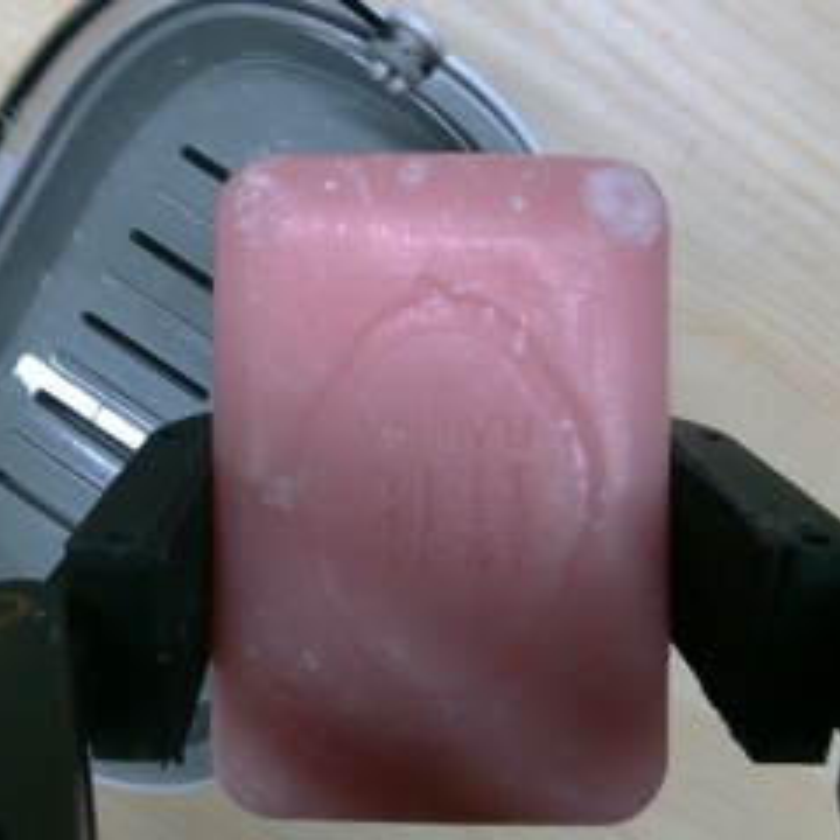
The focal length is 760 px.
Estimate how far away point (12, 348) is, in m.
0.132
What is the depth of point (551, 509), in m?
0.079
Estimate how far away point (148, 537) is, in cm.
6.9
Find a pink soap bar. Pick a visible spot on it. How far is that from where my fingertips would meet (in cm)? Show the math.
Where the fingertips would meet: at (426, 463), depth: about 11.2 cm
Pink soap bar: at (442, 292), depth: about 7.8 cm
Ahead = object depth - fingertip depth = 7.8 - 11.2 = -3.4 cm
Right of the fingertips: about -0.1 cm
Down from the fingertips: about -2.0 cm
Straight-line distance = sqrt(ahead^2 + right^2 + down^2) = sqrt((-3.4)^2 + (-0.1)^2 + (-2.0)^2) = 3.9 cm
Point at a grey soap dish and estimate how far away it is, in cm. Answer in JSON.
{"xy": [19, 306], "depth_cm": 12.9}
